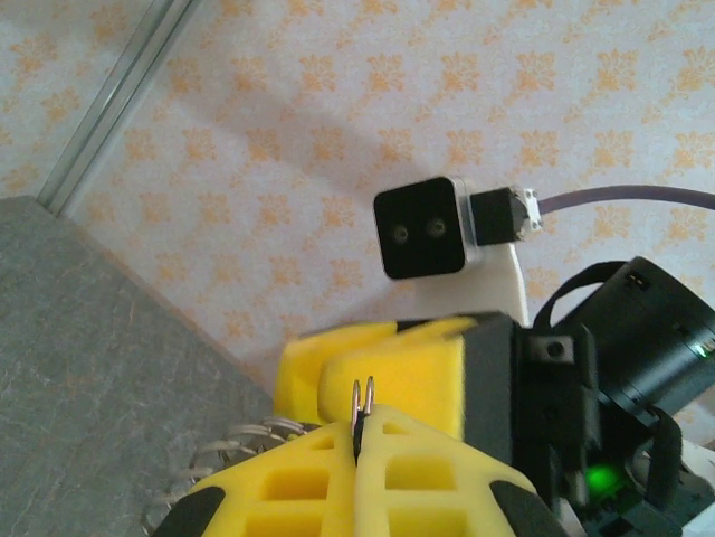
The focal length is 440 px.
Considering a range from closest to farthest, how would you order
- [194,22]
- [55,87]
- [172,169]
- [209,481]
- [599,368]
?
1. [209,481]
2. [599,368]
3. [55,87]
4. [194,22]
5. [172,169]

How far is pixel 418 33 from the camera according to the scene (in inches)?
22.00

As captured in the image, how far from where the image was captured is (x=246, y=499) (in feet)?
0.208

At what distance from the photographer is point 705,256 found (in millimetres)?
589

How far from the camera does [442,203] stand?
184 millimetres

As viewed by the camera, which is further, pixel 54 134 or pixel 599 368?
pixel 54 134

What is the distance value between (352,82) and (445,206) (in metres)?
0.463

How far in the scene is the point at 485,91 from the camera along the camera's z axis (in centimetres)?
56.8

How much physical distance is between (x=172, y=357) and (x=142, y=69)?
0.397 m

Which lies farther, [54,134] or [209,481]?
[54,134]

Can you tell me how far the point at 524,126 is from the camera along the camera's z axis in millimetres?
573

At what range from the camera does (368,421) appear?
0.269ft

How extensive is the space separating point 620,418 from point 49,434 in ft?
1.568

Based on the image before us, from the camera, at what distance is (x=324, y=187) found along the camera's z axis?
0.632 meters

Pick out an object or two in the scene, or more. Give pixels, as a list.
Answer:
- short beaded chain (232, 445)

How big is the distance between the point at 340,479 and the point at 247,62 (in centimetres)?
63.1

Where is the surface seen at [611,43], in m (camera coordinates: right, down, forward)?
(0.317, -0.276, 0.532)

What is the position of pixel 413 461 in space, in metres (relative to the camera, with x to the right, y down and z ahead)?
(0.010, 0.031, 0.070)
